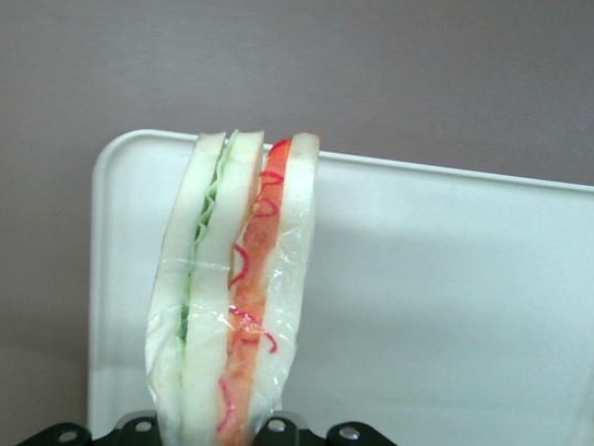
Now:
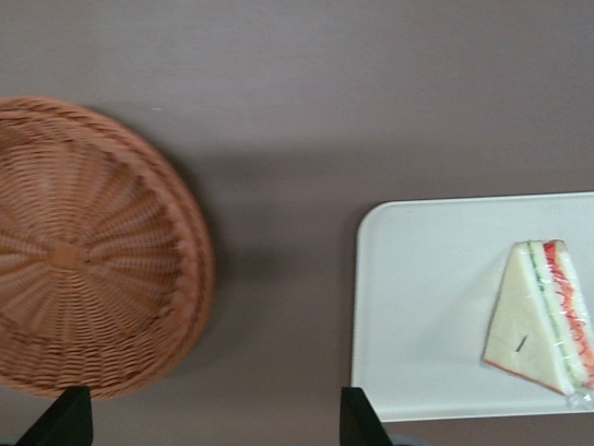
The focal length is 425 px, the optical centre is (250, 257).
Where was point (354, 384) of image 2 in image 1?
[95, 423]
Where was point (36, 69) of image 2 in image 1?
out of view
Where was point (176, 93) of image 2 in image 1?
out of view
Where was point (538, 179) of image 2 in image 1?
[376, 141]
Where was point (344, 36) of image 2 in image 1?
out of view
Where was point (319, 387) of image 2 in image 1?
[46, 420]
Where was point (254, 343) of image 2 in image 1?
out of view
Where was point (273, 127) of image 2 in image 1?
out of view
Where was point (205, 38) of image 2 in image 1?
out of view
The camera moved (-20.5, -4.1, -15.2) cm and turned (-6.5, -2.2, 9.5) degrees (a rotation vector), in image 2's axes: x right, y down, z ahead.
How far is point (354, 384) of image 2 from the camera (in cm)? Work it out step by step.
In image 1: (95, 423)
Lens distortion: small
Without the rotation = (95, 423) rotated by (6.5, 2.2, -9.5) degrees = (143, 389)
Shift in x = 143 - 354 = -211 px
Pixels from centre = 143 - 250 = -107 px
Depth = (focal length * move right - pixels from centre * move ahead) / shift = (425 * (-20.5) - (-107) * (-15.2)) / (-211) = (-8712.5 - 1626.4) / (-211) = -10338.9 / (-211) = 49.0 cm
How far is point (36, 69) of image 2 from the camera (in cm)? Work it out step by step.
In image 1: out of view, so can't triangulate
Depth ≈ 37.2 cm
